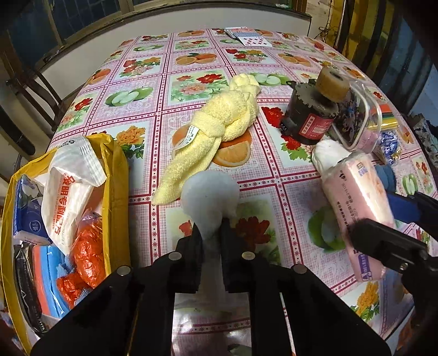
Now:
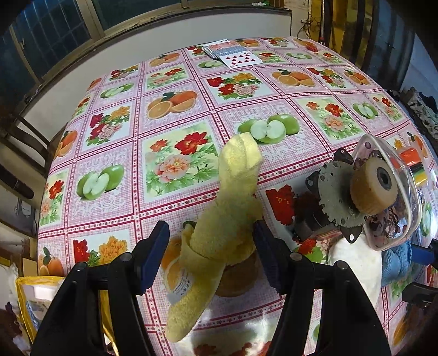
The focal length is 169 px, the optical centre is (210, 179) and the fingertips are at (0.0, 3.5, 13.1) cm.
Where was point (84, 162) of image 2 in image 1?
[115, 86]
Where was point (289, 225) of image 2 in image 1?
[278, 128]
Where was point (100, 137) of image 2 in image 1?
[132, 72]
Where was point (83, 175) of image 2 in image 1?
[114, 93]
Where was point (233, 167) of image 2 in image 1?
[240, 83]
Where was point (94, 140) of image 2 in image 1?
[127, 74]
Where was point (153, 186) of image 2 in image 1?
[176, 97]
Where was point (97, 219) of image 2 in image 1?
[122, 116]
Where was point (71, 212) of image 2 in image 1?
[96, 115]
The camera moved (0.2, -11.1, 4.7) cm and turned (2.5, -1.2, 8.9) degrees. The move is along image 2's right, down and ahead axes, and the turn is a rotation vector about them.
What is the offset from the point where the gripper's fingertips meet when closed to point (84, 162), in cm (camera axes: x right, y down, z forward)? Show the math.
Same point in image 1: (115, 86)
Lens distortion: too large to triangulate
Depth ≈ 21.6 cm
Right of the camera ≈ -20.4 cm
Down from the camera ≈ -2.8 cm
From the fingertips = (right, down, depth) − fingertips = (-20.4, -2.8, 21.6) − (0.0, 3.5, 13.1) = (-20.4, -6.3, 8.5) cm
Between the fingers? no
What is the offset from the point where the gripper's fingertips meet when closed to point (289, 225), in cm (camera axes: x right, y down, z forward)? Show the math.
Same point in image 1: (278, 128)
Lens distortion: too large to triangulate
Depth ≈ 14.5 cm
Right of the camera ≈ 7.6 cm
Down from the camera ≈ 4.4 cm
From the fingertips = (right, down, depth) − fingertips = (7.6, 4.4, 14.5) − (0.0, 3.5, 13.1) = (7.6, 0.9, 1.4) cm
Between the fingers? no
